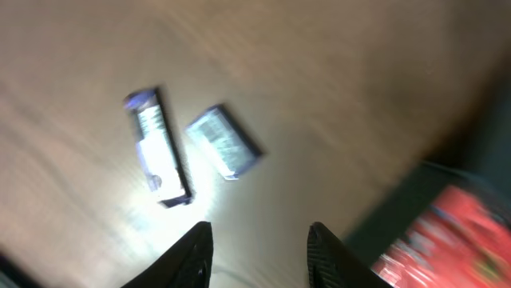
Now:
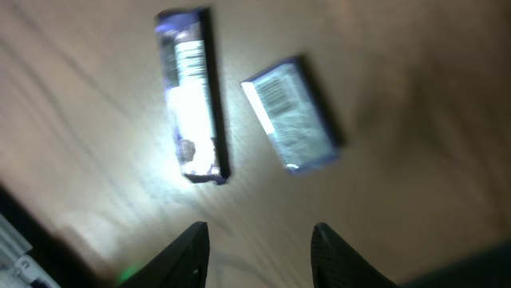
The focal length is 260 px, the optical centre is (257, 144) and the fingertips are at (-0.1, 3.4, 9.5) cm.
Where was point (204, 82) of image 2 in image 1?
[164, 131]
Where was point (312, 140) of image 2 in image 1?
[239, 153]
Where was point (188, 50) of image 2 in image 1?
[150, 113]
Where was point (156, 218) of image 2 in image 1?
[142, 247]
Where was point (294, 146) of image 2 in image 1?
[229, 159]
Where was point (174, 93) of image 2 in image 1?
[142, 143]
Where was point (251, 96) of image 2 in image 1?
[193, 134]
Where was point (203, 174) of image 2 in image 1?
[174, 197]
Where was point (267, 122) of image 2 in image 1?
[206, 148]
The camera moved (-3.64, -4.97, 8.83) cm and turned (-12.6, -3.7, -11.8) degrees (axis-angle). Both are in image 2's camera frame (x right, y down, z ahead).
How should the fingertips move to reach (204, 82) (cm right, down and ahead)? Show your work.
Match in image 1: (164, 131)
Lens distortion: small
Corrected for the turn = (164, 131) rotated by (12.6, 3.7, 11.8) degrees = (190, 56)
Disparity in y = 56 − 82 = -26 px
Pixels from centre = 56 − 144 = -88 px
Depth = (focal length × move down − pixels from centre × move ahead) / disparity = (260 × (-4.97) − (-88) × 8.83) / (-26) = (-1292.2 − (-777.04)) / (-26) = -515.16 / (-26) = 19.8 cm
Right of the camera = (x − centre x) × depth / focal length = (204 − 257) × 19.8 / 260 = -4.0 cm
Down from the camera = (y − centre y) × depth / focal length = (82 − 144) × 19.8 / 260 = -4.7 cm
From the fingertips = (right, down, depth) − fingertips = (-4.0, -4.7, 19.8) − (-0.1, 3.4, 9.5) = (-3.9, -8.1, 10.3) cm
If I closed now, would that point be between the fingertips? no
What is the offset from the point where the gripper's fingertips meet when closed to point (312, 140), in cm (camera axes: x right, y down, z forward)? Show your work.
Match in image 1: (239, 153)
Lens distortion: small
Corrected for the turn = (239, 153) rotated by (12.6, 3.7, 11.8) degrees = (260, 93)
Disparity in x = 260 − 312 = -52 px
Pixels from centre = 260 − 257 = 3 px
Depth = (focal length × move right − pixels from centre × move ahead) / disparity = (260 × (-3.64) − 3 × 8.83) / (-52) = (-946.4 − 26.49) / (-52) = -972.89 / (-52) = 18.7 cm
Right of the camera = (x − centre x) × depth / focal length = (312 − 257) × 18.7 / 260 = 4.0 cm
Down from the camera = (y − centre y) × depth / focal length = (140 − 144) × 18.7 / 260 = -0.3 cm
From the fingertips = (right, down, depth) − fingertips = (4.0, -0.3, 18.7) − (-0.1, 3.4, 9.5) = (4.1, -3.7, 9.2) cm
If I closed now, would that point be between the fingertips? no
